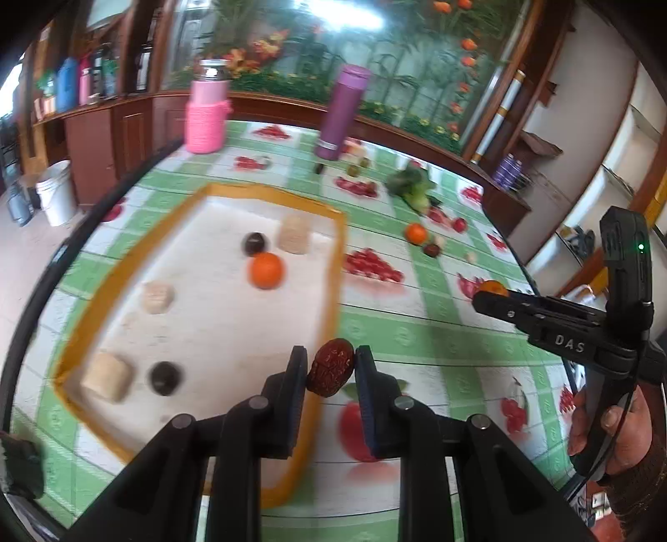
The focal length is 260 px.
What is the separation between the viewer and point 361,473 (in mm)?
159

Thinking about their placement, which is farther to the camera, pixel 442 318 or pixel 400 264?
pixel 400 264

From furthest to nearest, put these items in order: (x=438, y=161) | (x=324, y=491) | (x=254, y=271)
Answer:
(x=438, y=161) → (x=254, y=271) → (x=324, y=491)

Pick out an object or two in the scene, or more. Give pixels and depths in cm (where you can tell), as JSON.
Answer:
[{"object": "wrinkled dark-red date", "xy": [331, 367], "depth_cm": 10.9}, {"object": "yellow-rimmed white tray", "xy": [333, 267]}]

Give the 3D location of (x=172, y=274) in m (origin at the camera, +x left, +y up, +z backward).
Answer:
(0.156, 0.013, -0.221)

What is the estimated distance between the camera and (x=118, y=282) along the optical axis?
0.169m

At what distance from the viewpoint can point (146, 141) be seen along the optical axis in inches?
38.24

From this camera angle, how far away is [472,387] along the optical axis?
24.0 centimetres

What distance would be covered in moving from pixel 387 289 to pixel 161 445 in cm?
27.6

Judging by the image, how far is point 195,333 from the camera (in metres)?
0.194

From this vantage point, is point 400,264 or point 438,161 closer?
point 400,264

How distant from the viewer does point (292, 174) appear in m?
0.417

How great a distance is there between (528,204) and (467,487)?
1.960m

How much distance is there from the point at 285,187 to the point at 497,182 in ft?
4.903

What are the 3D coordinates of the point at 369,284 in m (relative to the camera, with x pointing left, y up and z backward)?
(-0.047, 0.003, -0.294)

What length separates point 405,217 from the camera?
43.3 cm

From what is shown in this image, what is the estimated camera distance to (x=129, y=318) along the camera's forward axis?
0.177 metres

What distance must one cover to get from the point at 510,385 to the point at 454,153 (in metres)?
1.450
